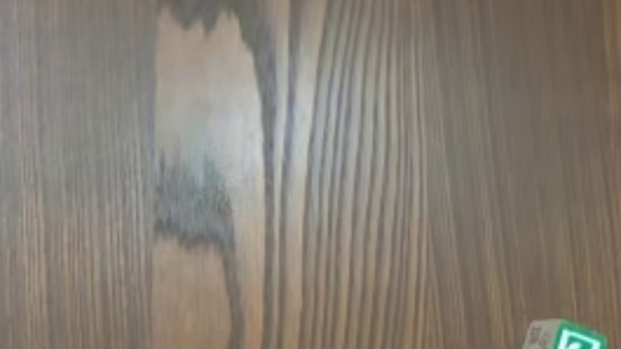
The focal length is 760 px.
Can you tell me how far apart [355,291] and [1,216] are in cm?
18.9

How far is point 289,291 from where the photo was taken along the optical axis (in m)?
0.403

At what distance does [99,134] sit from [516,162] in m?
0.236

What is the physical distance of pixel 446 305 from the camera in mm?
421

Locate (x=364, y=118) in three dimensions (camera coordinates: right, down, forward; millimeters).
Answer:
(29, -30, 436)

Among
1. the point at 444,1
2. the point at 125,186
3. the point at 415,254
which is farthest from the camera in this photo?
the point at 444,1

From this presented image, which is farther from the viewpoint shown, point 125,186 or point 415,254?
point 415,254

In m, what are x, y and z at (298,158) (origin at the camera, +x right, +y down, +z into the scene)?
(-0.007, -0.008, 0.422)

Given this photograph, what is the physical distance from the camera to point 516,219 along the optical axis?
44.3cm

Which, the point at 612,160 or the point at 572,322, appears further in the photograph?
the point at 612,160

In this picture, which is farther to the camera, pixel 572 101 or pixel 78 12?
pixel 572 101

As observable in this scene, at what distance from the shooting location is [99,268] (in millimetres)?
384

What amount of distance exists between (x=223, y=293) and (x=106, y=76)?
132mm

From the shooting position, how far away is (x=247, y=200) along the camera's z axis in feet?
1.345

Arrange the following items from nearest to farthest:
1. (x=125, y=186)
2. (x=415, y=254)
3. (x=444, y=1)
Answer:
1. (x=125, y=186)
2. (x=415, y=254)
3. (x=444, y=1)

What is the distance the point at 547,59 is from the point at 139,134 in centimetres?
24.5

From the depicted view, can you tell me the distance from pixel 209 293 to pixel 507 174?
0.185 metres

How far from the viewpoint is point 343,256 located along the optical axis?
1.359 feet

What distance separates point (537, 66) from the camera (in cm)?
46.9

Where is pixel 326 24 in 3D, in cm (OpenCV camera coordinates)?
(0.8, -8.3, 44.5)

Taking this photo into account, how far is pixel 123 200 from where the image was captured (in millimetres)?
395

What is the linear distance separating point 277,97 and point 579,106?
0.602 feet

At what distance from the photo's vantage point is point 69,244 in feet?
1.259
